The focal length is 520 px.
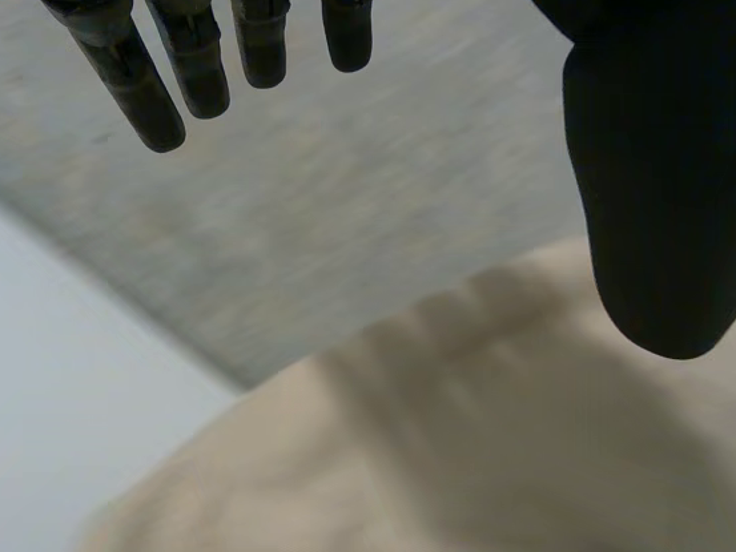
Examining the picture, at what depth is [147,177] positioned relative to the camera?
538 mm

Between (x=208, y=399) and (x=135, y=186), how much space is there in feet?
0.81

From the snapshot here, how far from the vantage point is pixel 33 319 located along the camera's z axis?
1.659 feet

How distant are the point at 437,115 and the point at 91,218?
1.254ft

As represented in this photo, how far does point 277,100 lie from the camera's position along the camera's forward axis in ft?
1.75

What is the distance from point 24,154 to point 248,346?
0.30 meters

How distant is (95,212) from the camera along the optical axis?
54.0cm

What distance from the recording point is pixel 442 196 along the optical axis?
0.58 meters

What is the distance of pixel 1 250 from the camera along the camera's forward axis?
515mm

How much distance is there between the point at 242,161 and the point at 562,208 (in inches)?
14.32

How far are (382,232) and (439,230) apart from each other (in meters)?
0.07

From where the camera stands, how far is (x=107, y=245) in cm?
55.1

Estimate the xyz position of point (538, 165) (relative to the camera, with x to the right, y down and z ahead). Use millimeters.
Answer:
(192, -125, 589)

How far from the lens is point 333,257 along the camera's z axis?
583 mm

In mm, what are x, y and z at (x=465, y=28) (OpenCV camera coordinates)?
(102, -259, 542)

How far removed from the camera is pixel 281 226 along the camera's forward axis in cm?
56.7

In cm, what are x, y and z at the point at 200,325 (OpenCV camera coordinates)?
(-18.8, 5.5, 58.4)

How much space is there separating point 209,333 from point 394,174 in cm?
27.1
